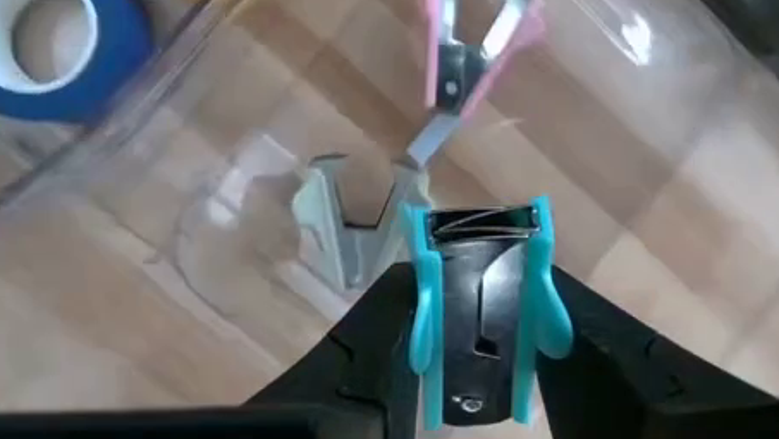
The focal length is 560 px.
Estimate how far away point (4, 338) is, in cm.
21.8
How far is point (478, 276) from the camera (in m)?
0.099
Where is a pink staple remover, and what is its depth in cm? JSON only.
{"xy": [465, 66], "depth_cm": 21.5}
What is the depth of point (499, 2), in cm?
23.2
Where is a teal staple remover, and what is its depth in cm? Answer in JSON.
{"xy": [492, 319], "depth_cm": 9.9}
